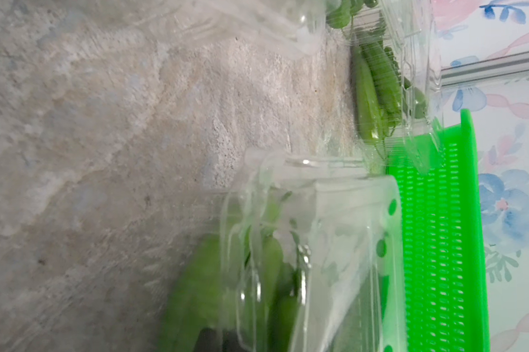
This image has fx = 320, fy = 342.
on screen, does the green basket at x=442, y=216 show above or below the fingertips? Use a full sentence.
The green basket at x=442, y=216 appears above the fingertips in the photo.
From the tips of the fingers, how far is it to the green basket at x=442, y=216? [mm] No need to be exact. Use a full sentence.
From the fingertips, the distance to the green basket at x=442, y=216 comes to 374 mm.
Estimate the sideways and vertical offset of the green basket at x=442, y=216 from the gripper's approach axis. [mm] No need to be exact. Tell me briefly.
Move 256 mm to the right and 133 mm down.
